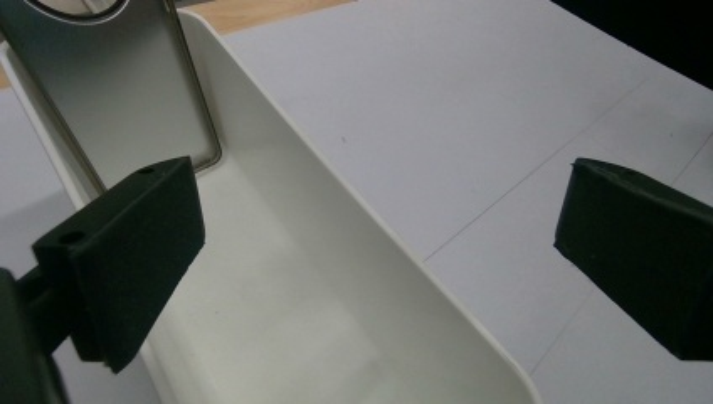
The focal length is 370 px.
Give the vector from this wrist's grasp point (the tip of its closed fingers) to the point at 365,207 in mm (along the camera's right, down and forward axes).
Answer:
(-1, 7, 47)

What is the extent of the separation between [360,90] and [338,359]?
0.245 metres

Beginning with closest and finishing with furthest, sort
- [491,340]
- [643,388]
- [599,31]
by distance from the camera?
[491,340]
[643,388]
[599,31]

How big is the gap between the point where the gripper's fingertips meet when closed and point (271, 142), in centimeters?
11.0

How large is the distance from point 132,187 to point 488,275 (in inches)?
9.23

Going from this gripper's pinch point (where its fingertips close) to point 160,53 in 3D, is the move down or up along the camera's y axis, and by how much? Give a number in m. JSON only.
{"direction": "up", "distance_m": 0.084}

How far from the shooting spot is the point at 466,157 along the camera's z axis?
1.056 feet

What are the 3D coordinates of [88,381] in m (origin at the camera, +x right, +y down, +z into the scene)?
(-0.133, 0.089, 0.180)

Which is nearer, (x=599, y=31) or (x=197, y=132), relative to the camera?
(x=197, y=132)

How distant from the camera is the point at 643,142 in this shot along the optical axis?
383 mm

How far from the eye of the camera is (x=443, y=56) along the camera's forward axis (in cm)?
41.3

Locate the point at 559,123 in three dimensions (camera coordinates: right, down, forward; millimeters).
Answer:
(209, -81, 375)

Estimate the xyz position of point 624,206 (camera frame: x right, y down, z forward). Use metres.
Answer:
(0.054, 0.001, 0.073)

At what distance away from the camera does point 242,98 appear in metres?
0.208

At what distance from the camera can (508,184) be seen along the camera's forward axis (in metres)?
0.311

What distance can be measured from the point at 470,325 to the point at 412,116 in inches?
9.55

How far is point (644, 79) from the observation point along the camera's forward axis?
463 millimetres

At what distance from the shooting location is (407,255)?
0.476ft

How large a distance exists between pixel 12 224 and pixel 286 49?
26.4 centimetres

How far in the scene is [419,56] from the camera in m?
0.405

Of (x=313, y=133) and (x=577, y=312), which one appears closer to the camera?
(x=577, y=312)

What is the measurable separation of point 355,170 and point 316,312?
0.390 feet

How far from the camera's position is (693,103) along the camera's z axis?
448 millimetres

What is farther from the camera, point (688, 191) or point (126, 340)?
point (688, 191)

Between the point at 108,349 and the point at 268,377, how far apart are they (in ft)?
0.492

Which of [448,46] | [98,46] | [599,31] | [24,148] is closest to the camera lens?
[98,46]

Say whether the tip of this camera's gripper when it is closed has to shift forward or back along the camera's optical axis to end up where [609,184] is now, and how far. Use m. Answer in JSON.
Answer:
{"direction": "back", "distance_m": 0.032}
